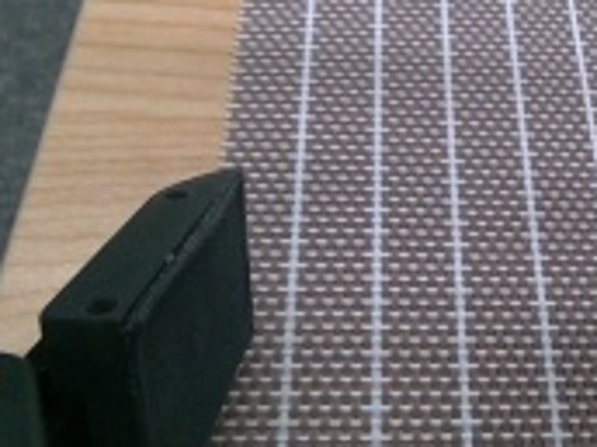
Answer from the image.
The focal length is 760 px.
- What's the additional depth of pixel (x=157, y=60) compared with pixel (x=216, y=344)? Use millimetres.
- 53mm.
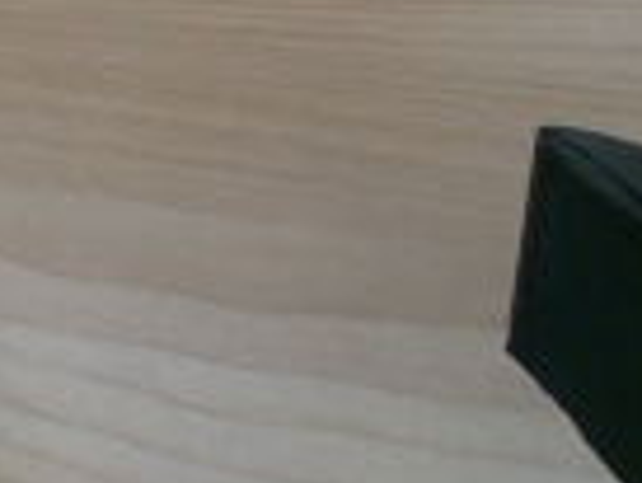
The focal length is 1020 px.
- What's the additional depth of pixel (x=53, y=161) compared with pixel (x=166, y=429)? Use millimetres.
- 28mm.
